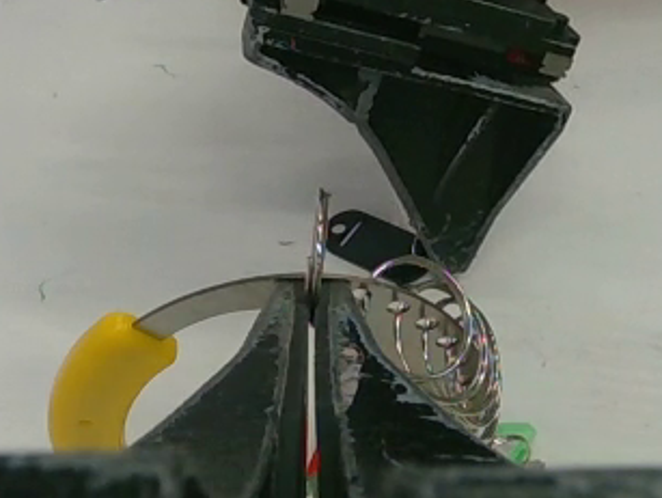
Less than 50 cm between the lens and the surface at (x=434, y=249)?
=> Yes
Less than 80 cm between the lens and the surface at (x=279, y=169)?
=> Yes
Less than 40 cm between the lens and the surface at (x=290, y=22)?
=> Yes
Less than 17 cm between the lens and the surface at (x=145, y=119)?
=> No
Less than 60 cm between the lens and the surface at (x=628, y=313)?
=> Yes
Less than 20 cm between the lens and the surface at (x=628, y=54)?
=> No
